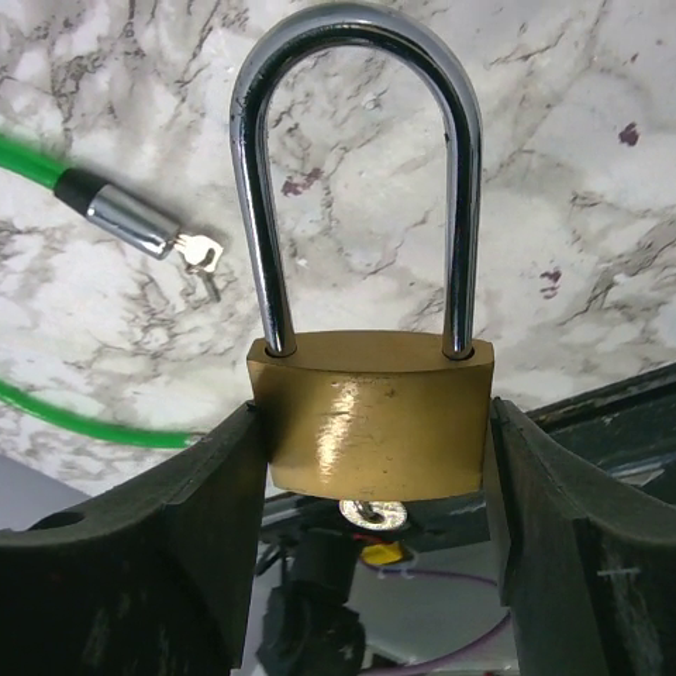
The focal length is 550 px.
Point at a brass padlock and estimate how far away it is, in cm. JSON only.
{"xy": [378, 414], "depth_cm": 12.8}
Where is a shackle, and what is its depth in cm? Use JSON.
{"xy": [337, 24], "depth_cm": 8.9}
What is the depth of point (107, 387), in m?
0.433
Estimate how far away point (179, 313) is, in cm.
34.8
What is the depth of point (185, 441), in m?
0.465
